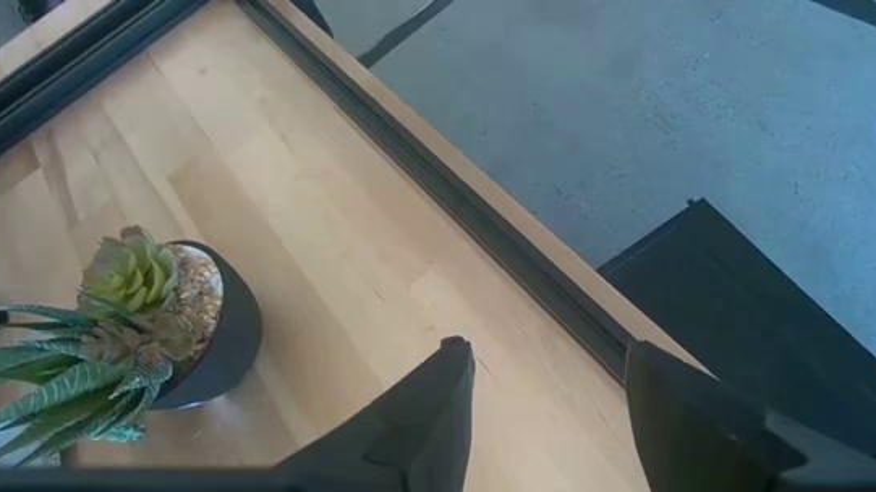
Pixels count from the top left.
Q: Tell me if the small green potted plant at 144,326 is further right than the fingers. Yes or no?
A: no
